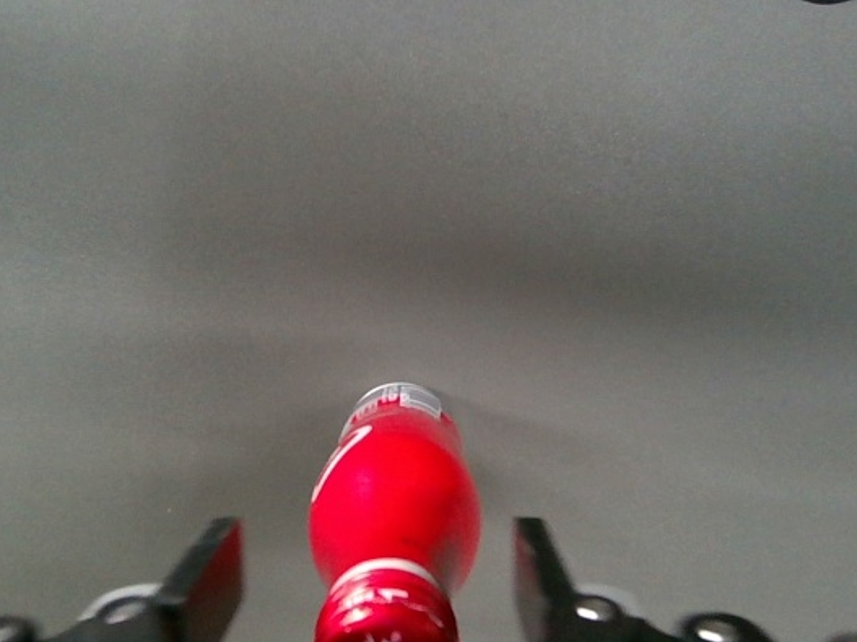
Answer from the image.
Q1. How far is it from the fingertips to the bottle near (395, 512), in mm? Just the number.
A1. 13

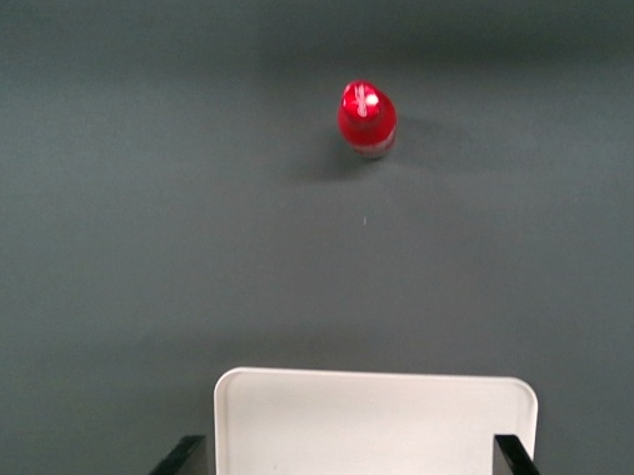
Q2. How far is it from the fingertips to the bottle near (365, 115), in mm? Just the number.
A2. 270

